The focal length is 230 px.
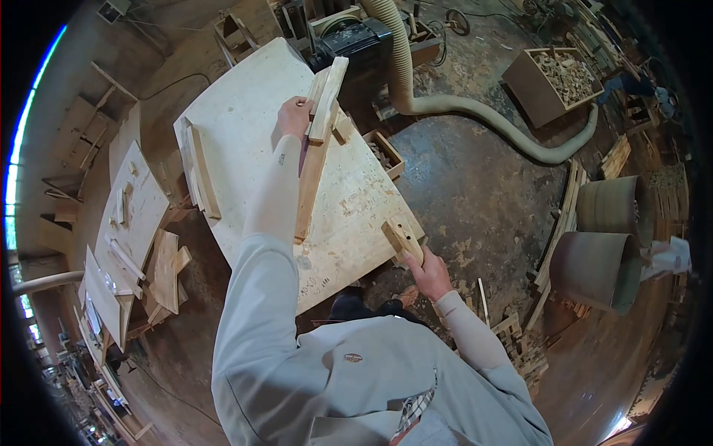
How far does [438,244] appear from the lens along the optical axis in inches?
59.24

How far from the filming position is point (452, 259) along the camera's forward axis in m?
1.494

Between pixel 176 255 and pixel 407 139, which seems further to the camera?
pixel 407 139

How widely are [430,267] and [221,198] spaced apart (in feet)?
1.981

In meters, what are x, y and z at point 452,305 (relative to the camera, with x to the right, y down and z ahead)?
(0.213, 0.181, 0.461)

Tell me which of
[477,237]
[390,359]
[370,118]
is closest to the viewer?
[390,359]

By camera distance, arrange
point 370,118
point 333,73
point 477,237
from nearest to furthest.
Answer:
point 333,73
point 370,118
point 477,237

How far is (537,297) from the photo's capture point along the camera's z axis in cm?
138.4

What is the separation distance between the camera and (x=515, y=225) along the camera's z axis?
4.717 feet

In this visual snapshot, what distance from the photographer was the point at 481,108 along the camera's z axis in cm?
146.4

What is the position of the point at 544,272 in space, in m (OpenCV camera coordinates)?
(1.441, 0.369, 1.308)

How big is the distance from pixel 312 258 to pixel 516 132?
6.128 feet

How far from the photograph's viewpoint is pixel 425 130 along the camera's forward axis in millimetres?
1500

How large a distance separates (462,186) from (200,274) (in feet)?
7.203

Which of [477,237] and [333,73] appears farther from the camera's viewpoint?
[477,237]

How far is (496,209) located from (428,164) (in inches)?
24.52

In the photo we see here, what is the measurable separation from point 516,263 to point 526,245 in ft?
0.612

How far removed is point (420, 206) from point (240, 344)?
143.1 cm

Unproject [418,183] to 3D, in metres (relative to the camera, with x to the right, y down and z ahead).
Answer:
(0.407, -0.276, 1.492)

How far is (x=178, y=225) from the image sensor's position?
1524 millimetres

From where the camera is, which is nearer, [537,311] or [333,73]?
[333,73]

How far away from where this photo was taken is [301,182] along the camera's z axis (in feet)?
1.818

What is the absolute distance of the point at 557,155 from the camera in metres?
1.377
